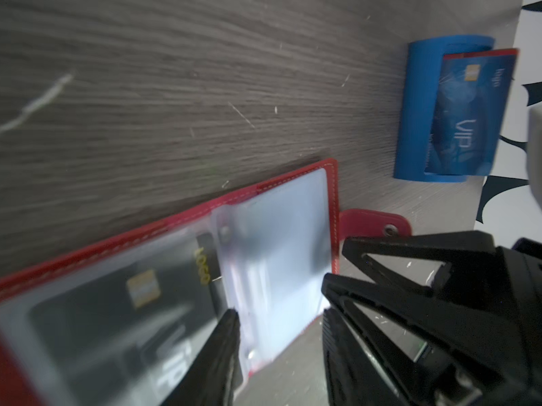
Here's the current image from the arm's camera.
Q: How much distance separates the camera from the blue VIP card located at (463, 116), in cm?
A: Around 17 cm.
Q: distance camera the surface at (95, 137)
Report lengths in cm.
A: Around 7 cm.
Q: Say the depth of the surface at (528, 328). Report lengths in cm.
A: Around 8 cm.
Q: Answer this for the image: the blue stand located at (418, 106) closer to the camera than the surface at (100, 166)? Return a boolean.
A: False
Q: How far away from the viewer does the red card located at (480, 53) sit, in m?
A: Around 0.16 m.
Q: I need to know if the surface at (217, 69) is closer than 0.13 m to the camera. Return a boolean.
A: True
